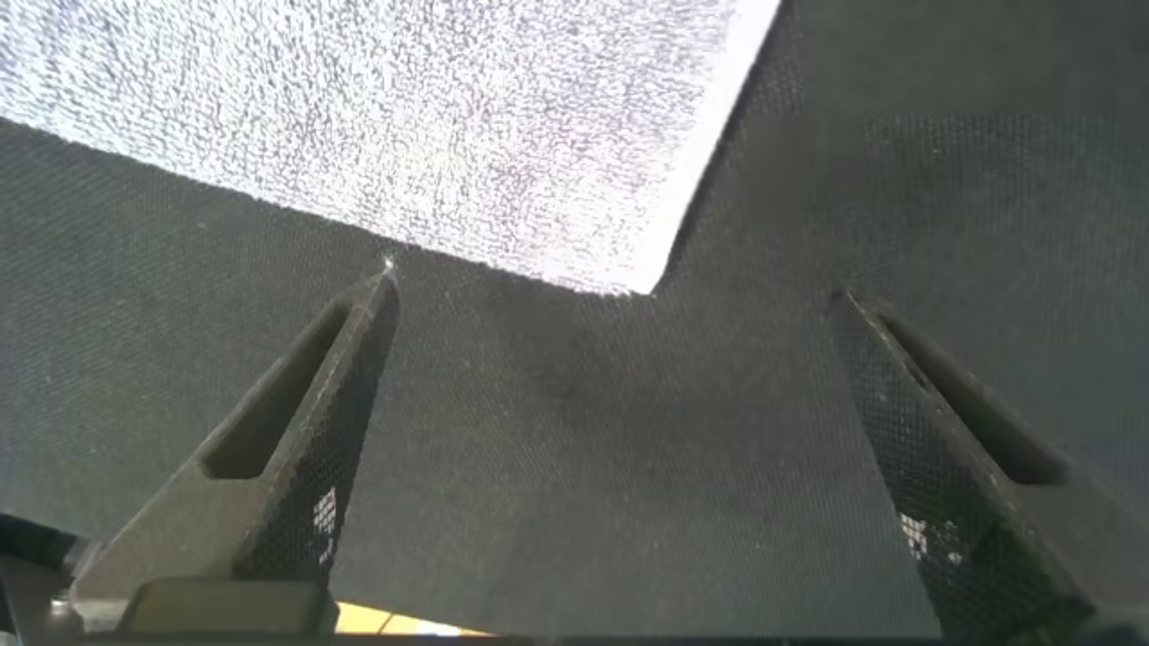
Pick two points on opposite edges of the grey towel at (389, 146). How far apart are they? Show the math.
Actual span ≈ 16.1 cm
Opposite edges: (90, 146), (711, 146)
Span in pixels = 711 − 90 = 621 px
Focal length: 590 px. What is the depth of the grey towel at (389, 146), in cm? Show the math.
Depth = focal length × actual span ÷ span in pixels = 590 × 16.1 ÷ 621 = 15.3 cm
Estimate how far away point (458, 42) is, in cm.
13.5
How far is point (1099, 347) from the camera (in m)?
0.175
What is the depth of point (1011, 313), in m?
0.170
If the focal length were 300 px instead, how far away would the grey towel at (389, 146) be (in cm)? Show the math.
Depth = focal length × actual span ÷ span in pixels = 300 × 16.1 ÷ 621 = 7.8 cm
